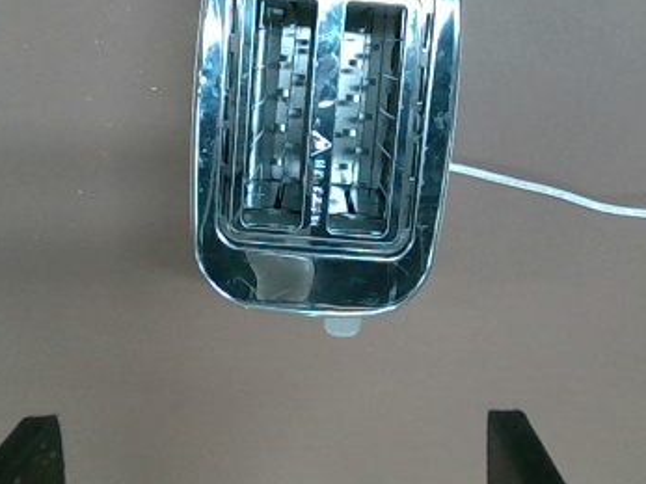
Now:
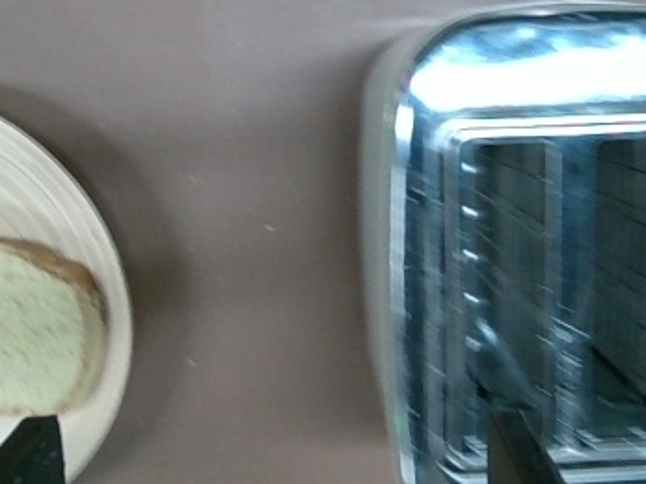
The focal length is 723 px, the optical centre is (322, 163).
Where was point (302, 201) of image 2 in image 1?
[182, 70]
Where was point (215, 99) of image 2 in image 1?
out of view
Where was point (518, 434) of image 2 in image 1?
on the gripper
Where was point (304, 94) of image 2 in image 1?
out of view
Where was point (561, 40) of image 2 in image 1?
out of view
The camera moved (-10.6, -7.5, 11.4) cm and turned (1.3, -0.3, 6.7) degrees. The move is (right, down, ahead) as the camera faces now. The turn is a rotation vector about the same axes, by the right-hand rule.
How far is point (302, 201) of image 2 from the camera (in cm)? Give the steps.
In image 1: (182, 70)
Lens distortion: small
Without the rotation = (182, 70) rotated by (-1.3, 0.3, -6.7) degrees = (177, 103)
Parallax in x = 177 - 302 = -125 px
Pixels from centre = 177 - 322 = -145 px
Depth = (focal length · move right - pixels from centre · move ahead) / parallax = (723 · (-10.6) - (-145) · 11.4) / (-125) = (-7663.8 - (-1653)) / (-125) = -6010.8 / (-125) = 48.1 cm
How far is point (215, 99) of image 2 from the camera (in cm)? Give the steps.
In image 1: out of view, so can't triangulate
Depth ≈ 47.6 cm
